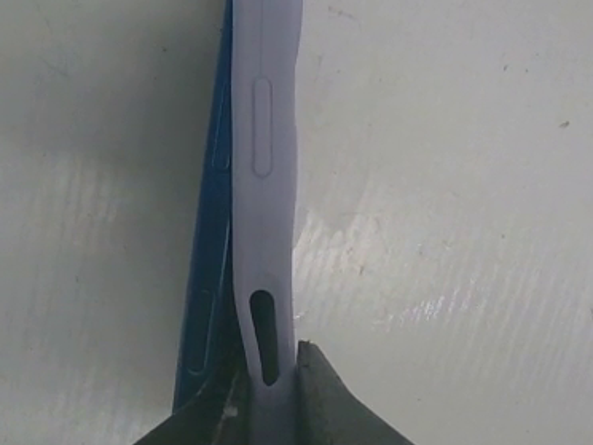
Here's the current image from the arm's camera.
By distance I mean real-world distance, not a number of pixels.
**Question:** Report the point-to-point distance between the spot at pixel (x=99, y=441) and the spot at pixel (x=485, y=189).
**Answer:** About 5.9 inches

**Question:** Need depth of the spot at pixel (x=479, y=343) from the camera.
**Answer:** About 8.5 inches

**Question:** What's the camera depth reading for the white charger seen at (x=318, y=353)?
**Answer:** No white charger in this image

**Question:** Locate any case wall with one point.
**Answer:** (x=265, y=86)

